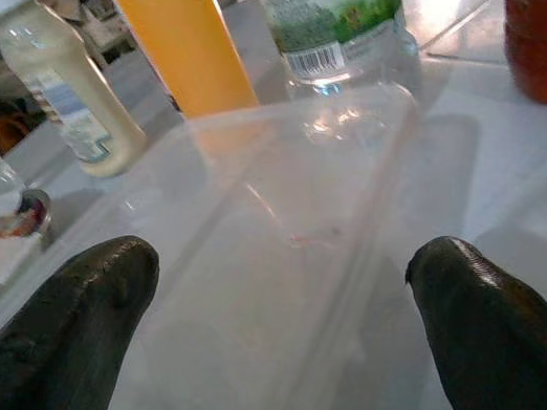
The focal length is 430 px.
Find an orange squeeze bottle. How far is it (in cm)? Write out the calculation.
Pixel: (186, 46)
Edges: (150, 62), (227, 26)
Size in the image = sqrt((227 - 150)^2 + (62 - 26)^2) = 85 px
Real size: about 4.6 cm
Depth = focal length * real size / size in the image = 430 * 4.6 / 85 = 23.3 cm
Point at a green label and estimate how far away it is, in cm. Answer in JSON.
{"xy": [336, 31], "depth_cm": 16.8}
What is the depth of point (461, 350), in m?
0.079
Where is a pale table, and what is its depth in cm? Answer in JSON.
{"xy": [457, 213], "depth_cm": 13.9}
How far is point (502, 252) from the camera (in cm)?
12.2
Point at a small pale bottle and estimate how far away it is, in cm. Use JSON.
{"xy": [59, 88], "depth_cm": 27.0}
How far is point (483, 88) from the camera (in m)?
0.186
